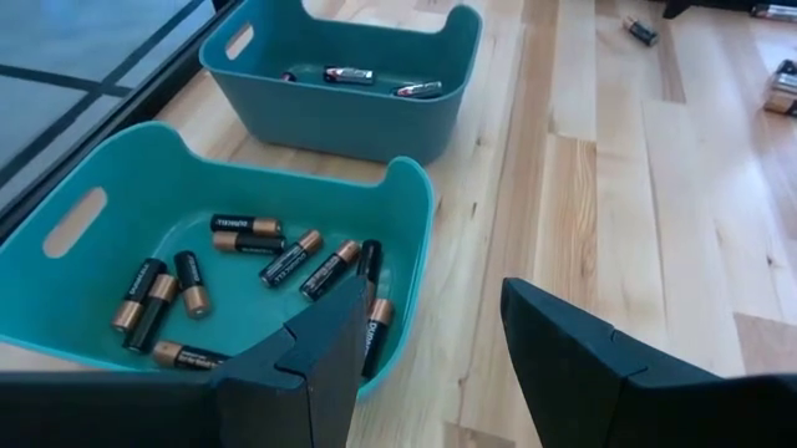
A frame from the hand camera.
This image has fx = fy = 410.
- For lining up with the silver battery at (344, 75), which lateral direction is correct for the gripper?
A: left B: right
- A
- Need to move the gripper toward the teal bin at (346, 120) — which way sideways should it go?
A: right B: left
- B
